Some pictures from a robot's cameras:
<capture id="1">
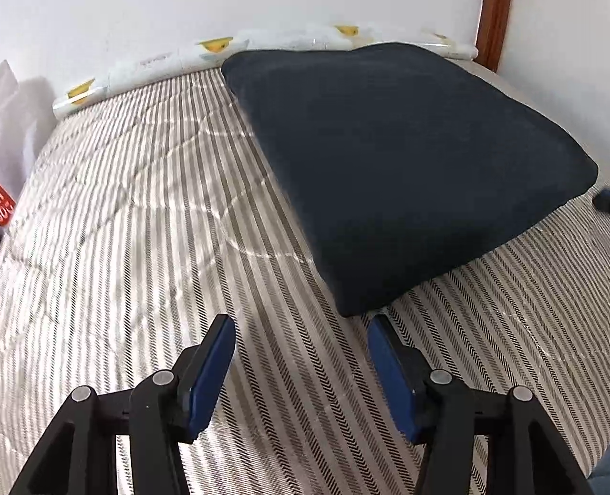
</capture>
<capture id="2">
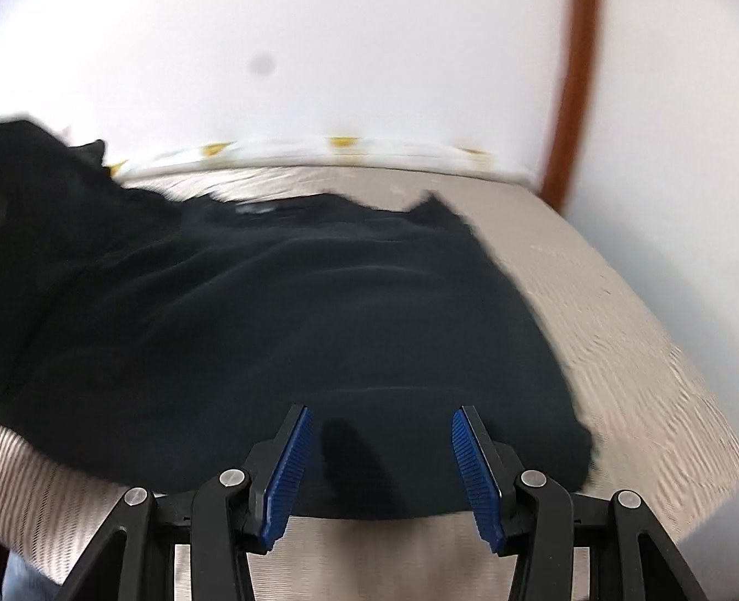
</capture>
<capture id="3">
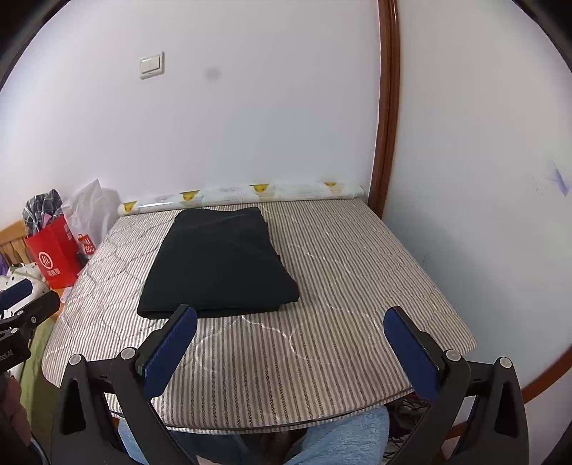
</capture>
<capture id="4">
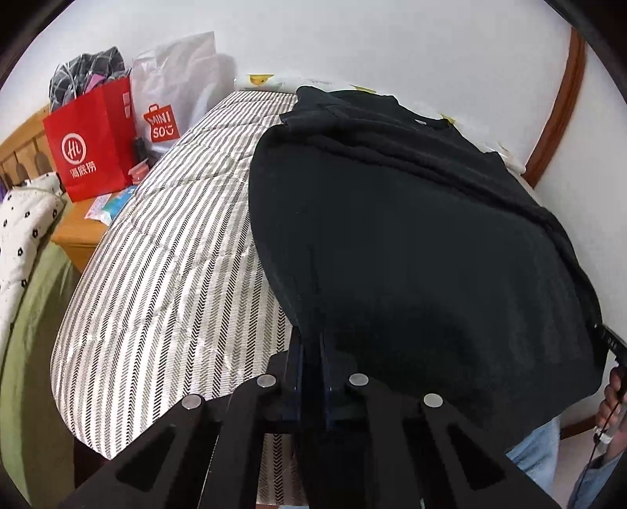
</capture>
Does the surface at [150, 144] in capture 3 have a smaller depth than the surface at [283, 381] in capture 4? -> Nope
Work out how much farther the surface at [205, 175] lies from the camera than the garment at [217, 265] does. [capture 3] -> Approx. 30.6cm
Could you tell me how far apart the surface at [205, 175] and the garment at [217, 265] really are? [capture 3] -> Approx. 43.6cm
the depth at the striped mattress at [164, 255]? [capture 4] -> Approx. 14.0cm
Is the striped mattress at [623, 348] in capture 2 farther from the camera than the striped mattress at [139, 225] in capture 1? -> Yep
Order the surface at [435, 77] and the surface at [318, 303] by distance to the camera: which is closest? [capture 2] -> The surface at [318, 303]
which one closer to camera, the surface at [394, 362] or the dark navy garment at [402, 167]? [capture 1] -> The surface at [394, 362]
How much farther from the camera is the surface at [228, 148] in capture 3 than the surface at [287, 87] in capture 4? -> 24.6cm
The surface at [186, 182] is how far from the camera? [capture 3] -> Approx. 68.2cm
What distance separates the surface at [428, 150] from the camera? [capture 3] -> Approx. 50.9cm
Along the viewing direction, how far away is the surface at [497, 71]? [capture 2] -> Approx. 52.1cm
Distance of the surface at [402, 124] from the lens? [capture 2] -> Approx. 58.4cm
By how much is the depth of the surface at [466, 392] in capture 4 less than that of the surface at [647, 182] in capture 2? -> 28.3cm
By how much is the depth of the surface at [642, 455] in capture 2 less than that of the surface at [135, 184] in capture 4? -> 25.9cm
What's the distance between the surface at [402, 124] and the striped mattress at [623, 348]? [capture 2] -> Approx. 53.1cm
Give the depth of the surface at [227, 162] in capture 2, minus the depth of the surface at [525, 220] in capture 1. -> 39.6cm
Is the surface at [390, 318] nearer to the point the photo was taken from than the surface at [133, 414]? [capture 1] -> Nope
